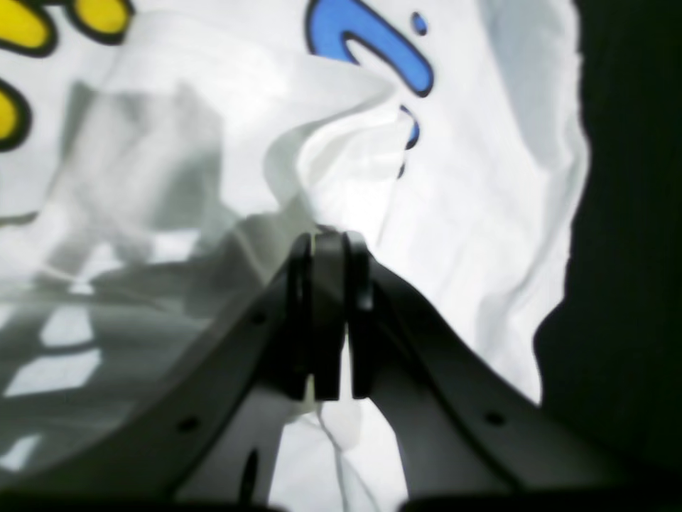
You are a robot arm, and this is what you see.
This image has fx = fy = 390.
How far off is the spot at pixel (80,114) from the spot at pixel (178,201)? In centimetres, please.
approx 3.4 centimetres
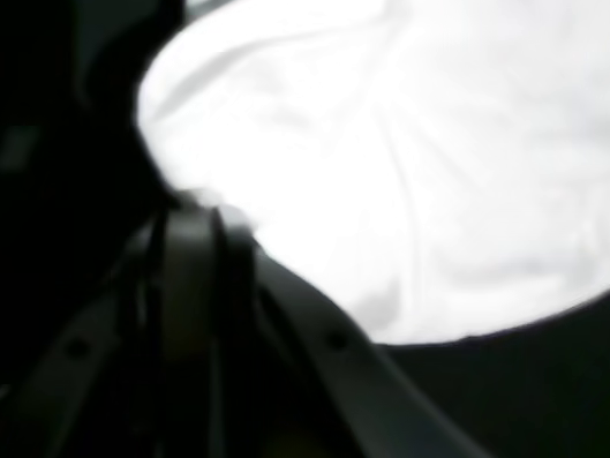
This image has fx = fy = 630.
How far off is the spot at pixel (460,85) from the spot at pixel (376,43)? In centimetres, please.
approx 3.8 centimetres
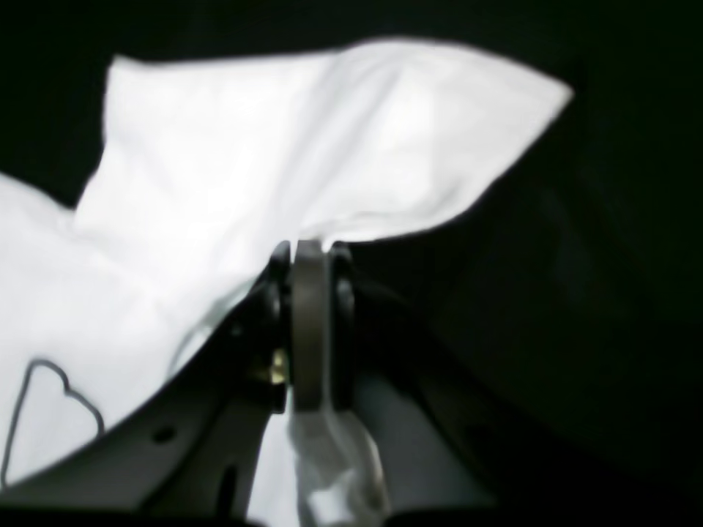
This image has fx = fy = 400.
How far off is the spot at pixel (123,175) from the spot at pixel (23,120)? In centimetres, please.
approx 5.7 centimetres
